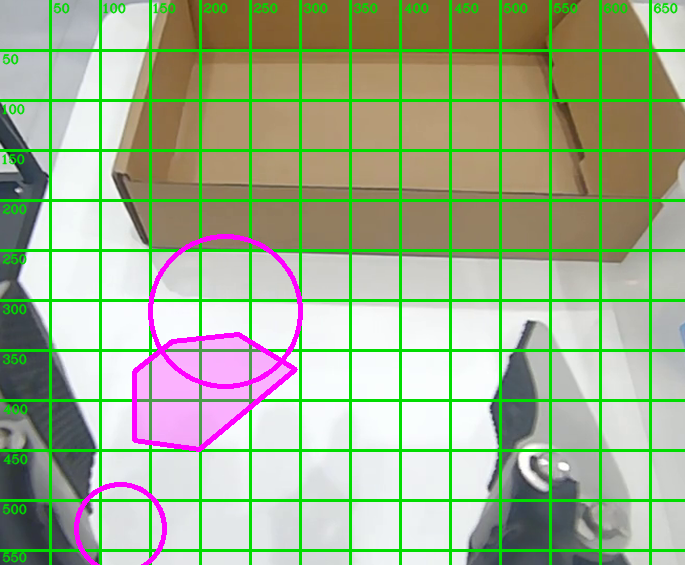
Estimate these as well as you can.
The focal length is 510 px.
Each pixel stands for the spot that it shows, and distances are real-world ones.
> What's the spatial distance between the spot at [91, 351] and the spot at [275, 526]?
roughly 14.1 cm
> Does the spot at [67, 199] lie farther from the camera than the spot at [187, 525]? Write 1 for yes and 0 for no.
1
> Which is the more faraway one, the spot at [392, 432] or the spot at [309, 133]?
the spot at [309, 133]
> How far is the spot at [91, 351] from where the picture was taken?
roughly 26.9 cm
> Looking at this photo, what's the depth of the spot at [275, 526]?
roughly 23.7 cm
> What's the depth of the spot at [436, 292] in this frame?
roughly 31.3 cm
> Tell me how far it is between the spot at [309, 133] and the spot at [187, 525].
roughly 27.3 cm
